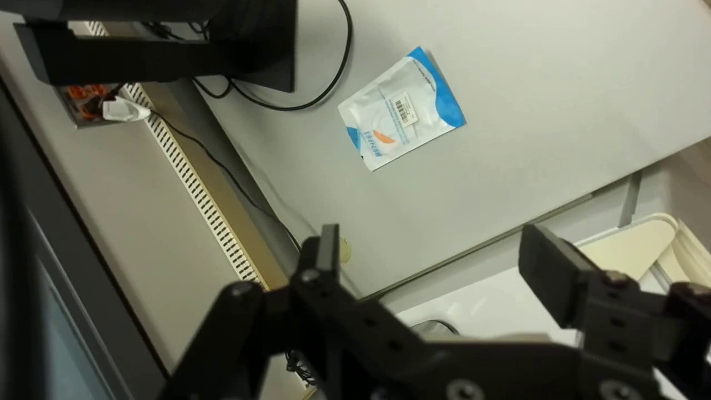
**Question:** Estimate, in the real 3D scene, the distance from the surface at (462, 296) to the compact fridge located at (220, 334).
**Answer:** I can't find the compact fridge in this picture.

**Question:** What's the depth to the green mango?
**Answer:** The camera can't see the green mango from here.

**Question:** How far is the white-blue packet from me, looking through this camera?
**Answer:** About 68.2 cm.

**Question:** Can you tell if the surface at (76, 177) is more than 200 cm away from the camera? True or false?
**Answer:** False.

